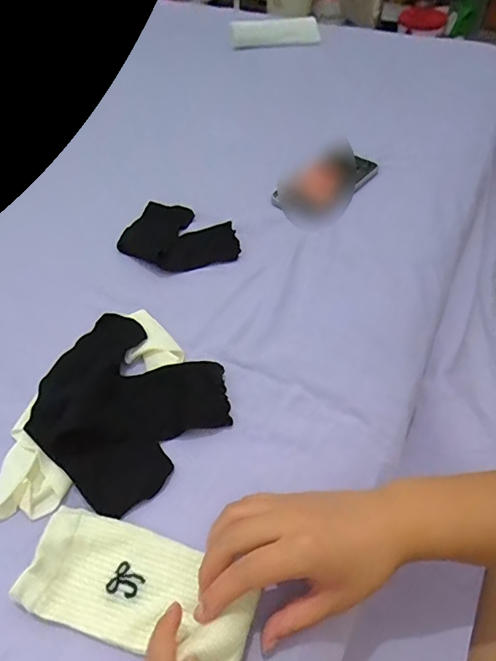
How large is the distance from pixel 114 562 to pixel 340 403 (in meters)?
0.22

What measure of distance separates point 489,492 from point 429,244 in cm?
31.0

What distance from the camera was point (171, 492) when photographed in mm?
350

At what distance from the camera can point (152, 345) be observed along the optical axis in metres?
0.43

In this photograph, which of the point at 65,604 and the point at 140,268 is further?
the point at 140,268

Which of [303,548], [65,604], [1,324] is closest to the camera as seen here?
[303,548]

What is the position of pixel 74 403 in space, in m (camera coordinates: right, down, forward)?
(-0.153, 0.064, 0.394)

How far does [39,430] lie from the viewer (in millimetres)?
381

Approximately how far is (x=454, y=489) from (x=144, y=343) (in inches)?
11.40

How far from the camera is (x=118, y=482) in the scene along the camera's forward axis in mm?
347

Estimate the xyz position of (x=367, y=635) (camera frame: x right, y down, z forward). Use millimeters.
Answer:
(96, 244, 357)

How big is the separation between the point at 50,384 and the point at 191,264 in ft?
0.65

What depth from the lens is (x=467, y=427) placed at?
1.518 ft

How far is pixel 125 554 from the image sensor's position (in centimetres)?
31.9

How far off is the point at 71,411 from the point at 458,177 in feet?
1.81

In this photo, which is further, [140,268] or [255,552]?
[140,268]

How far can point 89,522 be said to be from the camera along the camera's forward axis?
0.33 m

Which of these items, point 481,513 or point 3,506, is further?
point 3,506

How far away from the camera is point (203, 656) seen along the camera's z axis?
253 millimetres

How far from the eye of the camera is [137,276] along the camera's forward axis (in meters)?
0.50

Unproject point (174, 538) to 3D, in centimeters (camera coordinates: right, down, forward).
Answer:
(-5.4, 15.3, 32.8)

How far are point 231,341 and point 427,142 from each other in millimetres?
560

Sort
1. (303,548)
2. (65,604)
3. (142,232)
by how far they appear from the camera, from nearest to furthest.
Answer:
(303,548), (65,604), (142,232)
